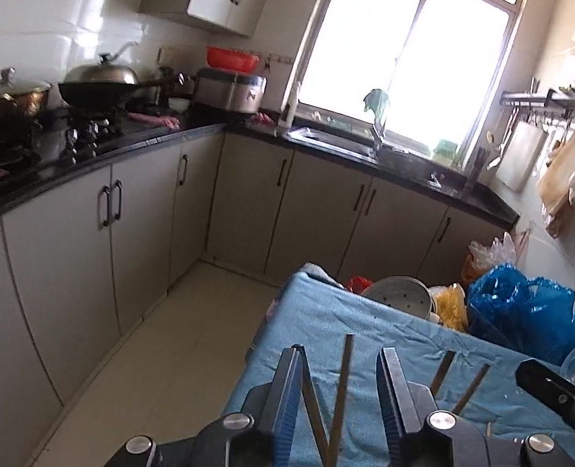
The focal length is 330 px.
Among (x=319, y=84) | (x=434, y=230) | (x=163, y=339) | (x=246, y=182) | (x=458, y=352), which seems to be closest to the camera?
(x=458, y=352)

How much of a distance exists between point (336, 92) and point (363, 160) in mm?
759

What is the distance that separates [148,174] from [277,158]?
0.636 m

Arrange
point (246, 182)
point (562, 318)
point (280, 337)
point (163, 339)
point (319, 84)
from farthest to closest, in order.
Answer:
1. point (319, 84)
2. point (246, 182)
3. point (163, 339)
4. point (562, 318)
5. point (280, 337)

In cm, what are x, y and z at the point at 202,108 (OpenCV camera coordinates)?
(-42.2, -60.7, 149.0)

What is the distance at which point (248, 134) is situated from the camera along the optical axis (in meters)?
1.500

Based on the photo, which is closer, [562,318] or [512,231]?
[562,318]

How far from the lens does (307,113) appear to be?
6.521 ft

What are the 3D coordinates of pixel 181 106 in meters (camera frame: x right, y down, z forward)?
(-0.539, -0.637, 1.507)

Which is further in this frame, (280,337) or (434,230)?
(434,230)

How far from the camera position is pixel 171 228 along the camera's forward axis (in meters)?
1.345

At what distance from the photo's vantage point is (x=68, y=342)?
0.824 meters

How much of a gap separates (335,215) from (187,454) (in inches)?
58.52

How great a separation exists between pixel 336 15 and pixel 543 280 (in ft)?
6.206

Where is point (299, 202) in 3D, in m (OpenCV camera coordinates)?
(0.055, -0.144, 1.553)

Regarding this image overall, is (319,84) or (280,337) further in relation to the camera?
(319,84)

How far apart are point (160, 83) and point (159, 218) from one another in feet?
1.685

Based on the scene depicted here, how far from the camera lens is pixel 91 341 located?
0.951 meters

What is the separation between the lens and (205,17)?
128.8 cm

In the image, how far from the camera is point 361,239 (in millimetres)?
1535

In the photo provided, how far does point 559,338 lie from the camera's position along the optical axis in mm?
600

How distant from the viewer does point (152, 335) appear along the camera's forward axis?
126.6 centimetres

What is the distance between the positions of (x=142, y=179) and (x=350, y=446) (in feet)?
3.268
